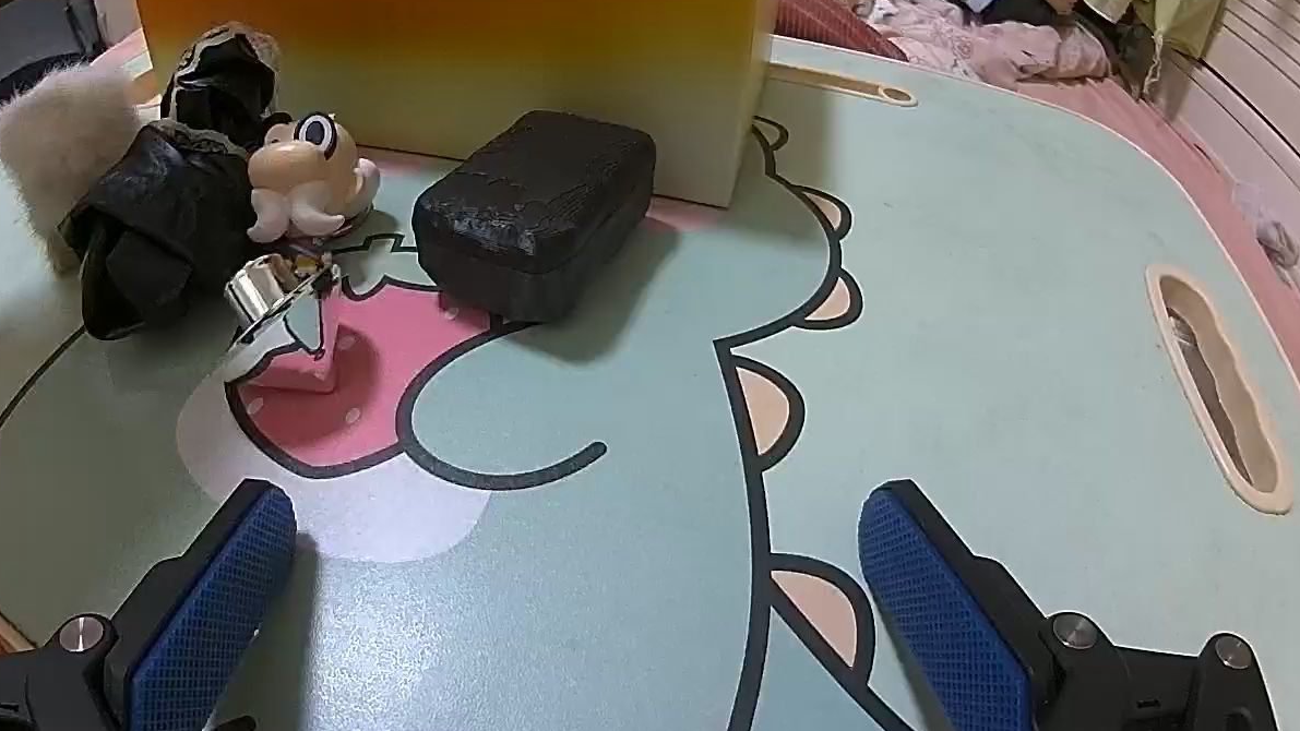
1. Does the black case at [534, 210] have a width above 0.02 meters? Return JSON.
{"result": true}
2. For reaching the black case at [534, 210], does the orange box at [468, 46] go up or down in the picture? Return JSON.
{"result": "down"}
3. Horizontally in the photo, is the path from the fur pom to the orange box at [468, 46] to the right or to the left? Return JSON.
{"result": "right"}
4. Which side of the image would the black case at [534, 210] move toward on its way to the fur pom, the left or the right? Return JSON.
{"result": "left"}
